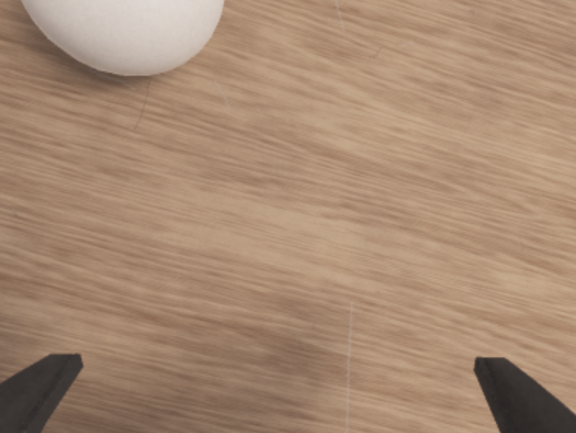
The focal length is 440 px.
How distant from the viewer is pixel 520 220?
0.591 ft

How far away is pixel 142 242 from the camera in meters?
0.176

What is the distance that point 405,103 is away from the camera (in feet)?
0.579

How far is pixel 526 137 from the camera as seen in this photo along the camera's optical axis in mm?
179

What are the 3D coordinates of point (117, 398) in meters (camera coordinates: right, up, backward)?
(-0.064, -0.068, -0.179)

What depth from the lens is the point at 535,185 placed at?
0.589ft

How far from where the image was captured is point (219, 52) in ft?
0.570

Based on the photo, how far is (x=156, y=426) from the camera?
0.180 m

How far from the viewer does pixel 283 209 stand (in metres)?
0.177

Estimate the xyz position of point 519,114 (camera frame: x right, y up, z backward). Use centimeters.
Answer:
(9.8, 4.4, -17.8)

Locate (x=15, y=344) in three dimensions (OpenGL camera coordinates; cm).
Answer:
(-10.1, -4.7, -17.7)

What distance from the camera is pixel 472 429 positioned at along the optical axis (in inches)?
7.21
